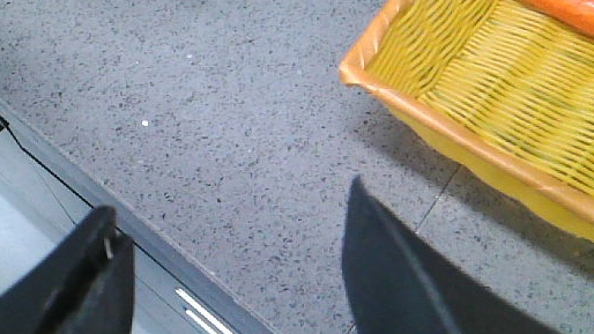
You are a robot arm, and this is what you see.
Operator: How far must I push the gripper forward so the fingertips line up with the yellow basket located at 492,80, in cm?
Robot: 25.5
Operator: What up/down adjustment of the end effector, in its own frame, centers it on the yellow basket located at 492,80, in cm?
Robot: down 5.6
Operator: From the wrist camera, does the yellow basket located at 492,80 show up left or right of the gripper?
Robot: right
